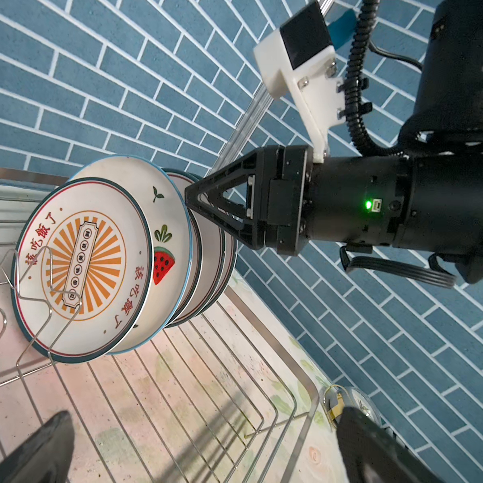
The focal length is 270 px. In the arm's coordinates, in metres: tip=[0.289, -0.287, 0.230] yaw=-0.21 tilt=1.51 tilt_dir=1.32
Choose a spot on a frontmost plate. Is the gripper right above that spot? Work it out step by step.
Frontmost plate: at (85, 252)
Going straight down, the gripper lands: below the image
Gap right in the image ≈ -0.080 m
Gap up in the image ≈ 0.207 m
Image right, in the arm's axes = (cos(yaw), sin(yaw)) = (cos(-0.21), sin(-0.21)) = (0.978, -0.208)
Image up, in the arm's axes = (-sin(yaw), cos(yaw)) = (0.208, 0.978)
Move = gap right * image right + gap up * image up = -0.080 * (0.978, -0.208) + 0.207 * (0.208, 0.978) = (-0.035, 0.219) m
Target = tip + move = (0.289, -0.287) + (-0.035, 0.219) = (0.254, -0.068) m
Distance to move = sqrt((-0.035)^2 + 0.219^2) = 0.222 m
Lined up (within 0.02 m)? 0.222 >= 0.02, so no
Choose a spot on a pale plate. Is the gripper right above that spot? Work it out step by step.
Pale plate: at (141, 176)
Going straight down, the gripper lands: below the image
Gap right in the image ≈ -0.063 m
Gap up in the image ≈ 0.244 m
Image right, in the arm's axes = (cos(yaw), sin(yaw)) = (cos(-0.21), sin(-0.21)) = (0.978, -0.208)
Image up, in the arm's axes = (-sin(yaw), cos(yaw)) = (0.208, 0.978)
Move = gap right * image right + gap up * image up = -0.063 * (0.978, -0.208) + 0.244 * (0.208, 0.978) = (-0.011, 0.252) m
Target = tip + move = (0.289, -0.287) + (-0.011, 0.252) = (0.278, -0.035) m
Distance to move = sqrt((-0.011)^2 + 0.252^2) = 0.252 m
Lined up (within 0.02 m)? 0.252 >= 0.02, so no
